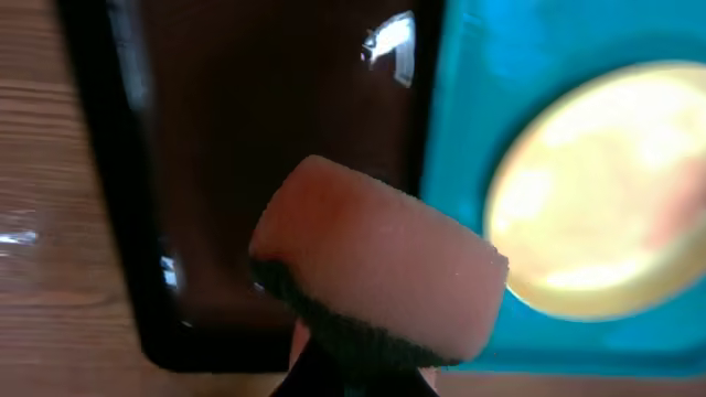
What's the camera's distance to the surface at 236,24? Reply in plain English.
The depth of the surface at 236,24 is 20.3cm.
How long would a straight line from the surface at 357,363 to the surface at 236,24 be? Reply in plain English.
The surface at 357,363 and the surface at 236,24 sit about 20.1cm from each other.
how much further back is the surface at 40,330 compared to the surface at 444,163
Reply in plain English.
Behind the surface at 444,163, at a greater camera distance, sits the surface at 40,330, by 5.2cm.
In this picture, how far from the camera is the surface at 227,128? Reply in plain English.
From the lens, the surface at 227,128 is about 22.8cm away.
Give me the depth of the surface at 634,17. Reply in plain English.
The surface at 634,17 has a depth from the camera of 20.7cm.
